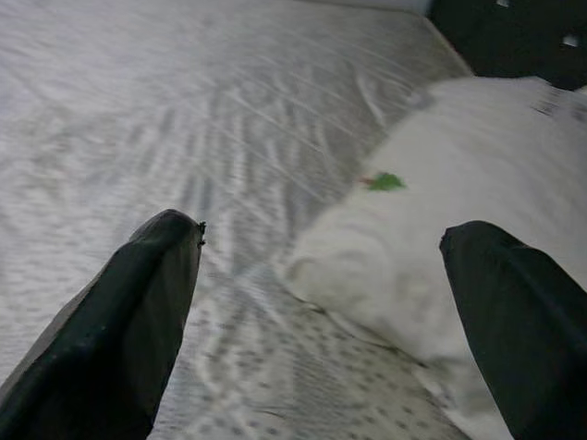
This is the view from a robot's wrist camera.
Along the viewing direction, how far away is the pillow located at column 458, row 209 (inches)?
15 in

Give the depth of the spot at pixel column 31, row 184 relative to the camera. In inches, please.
21 in

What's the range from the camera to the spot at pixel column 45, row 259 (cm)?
45 cm

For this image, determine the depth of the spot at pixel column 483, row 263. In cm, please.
8 cm

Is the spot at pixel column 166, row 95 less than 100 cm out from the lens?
Yes

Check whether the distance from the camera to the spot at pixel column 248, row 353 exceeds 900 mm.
No

